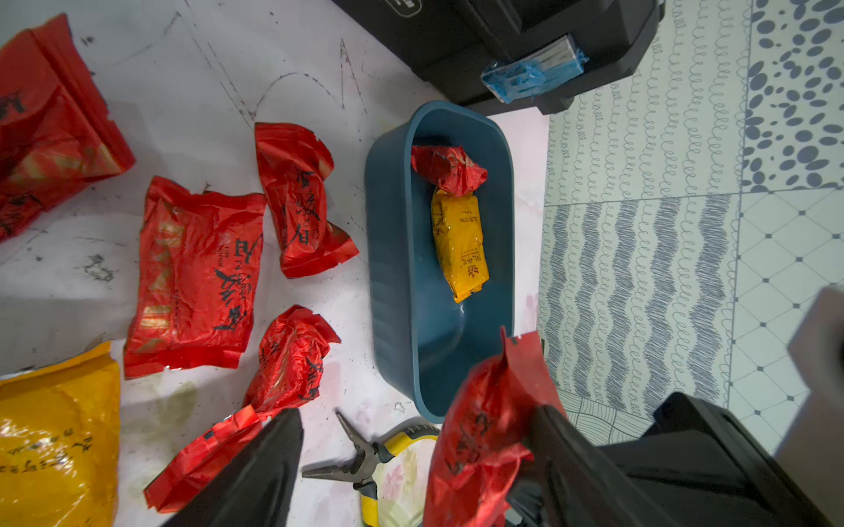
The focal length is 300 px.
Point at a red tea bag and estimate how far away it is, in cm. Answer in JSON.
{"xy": [443, 165], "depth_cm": 25.9}
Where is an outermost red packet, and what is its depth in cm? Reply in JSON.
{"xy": [203, 231], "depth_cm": 15.3}
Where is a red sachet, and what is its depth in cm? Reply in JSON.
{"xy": [294, 158], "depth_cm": 18.0}
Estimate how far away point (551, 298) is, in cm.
62.3
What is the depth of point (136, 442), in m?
0.157
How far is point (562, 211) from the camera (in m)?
0.616
